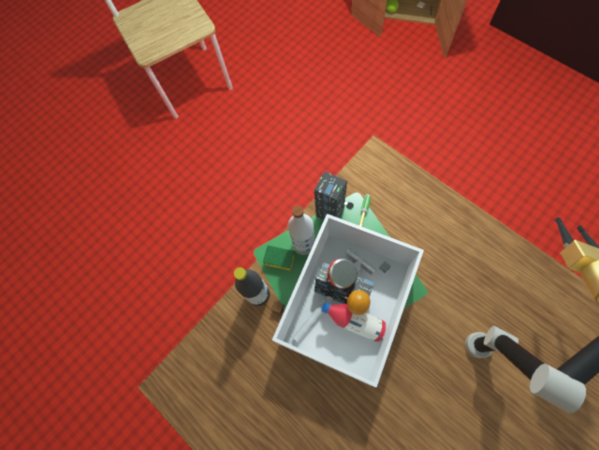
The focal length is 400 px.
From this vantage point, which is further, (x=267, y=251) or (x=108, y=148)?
(x=108, y=148)

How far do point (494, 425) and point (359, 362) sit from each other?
0.409 metres

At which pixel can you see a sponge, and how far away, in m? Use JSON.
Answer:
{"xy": [279, 258], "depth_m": 1.308}

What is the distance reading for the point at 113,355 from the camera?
6.453 ft

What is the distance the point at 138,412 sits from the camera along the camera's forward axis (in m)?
1.869

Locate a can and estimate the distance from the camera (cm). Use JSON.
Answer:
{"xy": [342, 273], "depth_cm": 115.8}

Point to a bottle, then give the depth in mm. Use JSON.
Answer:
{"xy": [301, 231], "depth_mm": 1153}

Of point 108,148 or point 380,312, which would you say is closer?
point 380,312

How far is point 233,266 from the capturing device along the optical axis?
2084 millimetres

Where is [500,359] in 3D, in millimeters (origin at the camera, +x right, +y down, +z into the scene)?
(601, 402, 1195)

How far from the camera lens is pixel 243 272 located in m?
1.030

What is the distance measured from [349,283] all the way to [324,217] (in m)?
0.283

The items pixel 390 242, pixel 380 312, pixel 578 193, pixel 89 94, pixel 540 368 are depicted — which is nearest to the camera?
pixel 540 368

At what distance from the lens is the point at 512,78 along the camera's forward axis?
2.372 m

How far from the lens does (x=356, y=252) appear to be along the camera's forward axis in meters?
1.335

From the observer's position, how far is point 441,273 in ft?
4.251

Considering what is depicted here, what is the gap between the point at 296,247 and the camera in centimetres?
129.5

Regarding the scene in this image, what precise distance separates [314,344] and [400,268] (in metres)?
0.371

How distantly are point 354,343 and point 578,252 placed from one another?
2.122ft

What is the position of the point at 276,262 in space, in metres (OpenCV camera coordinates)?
(-0.075, 0.121, 1.305)
